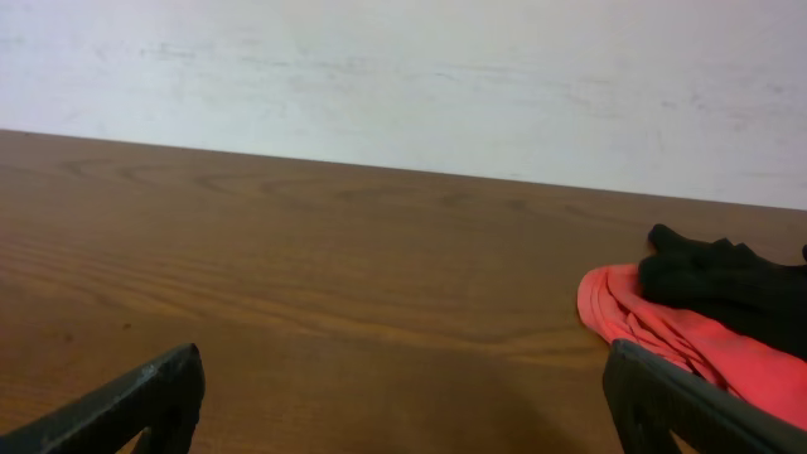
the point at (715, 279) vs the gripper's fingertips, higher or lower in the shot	higher
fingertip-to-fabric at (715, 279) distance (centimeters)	38.7
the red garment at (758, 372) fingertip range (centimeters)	30.6
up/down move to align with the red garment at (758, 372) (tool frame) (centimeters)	13.2 down
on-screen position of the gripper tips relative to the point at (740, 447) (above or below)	above
